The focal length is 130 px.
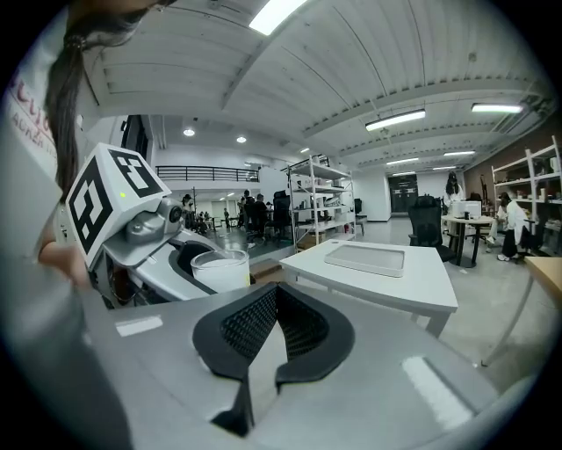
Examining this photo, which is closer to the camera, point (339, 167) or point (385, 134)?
point (385, 134)

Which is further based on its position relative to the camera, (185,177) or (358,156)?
(185,177)

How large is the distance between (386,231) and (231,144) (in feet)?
26.129

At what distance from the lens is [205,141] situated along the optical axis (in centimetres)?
556.2

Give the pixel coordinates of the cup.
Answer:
(219,267)

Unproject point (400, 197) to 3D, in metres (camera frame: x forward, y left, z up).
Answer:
(5.024, -5.681, 1.192)

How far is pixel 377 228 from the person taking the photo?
4.236 meters

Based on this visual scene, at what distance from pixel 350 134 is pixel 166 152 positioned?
7.924m

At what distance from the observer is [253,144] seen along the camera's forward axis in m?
6.688

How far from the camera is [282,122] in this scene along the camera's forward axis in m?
2.279

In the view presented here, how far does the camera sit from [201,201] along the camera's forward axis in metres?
6.620

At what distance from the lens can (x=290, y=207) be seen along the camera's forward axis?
107.22 inches

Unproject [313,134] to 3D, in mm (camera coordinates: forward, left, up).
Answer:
(2507, -671, 1872)

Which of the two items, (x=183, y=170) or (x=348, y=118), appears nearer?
(x=348, y=118)

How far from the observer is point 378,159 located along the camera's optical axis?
14.479 feet

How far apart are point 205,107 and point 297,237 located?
2.731 metres

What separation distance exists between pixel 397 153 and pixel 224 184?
318.45 inches

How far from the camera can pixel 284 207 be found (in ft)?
9.277
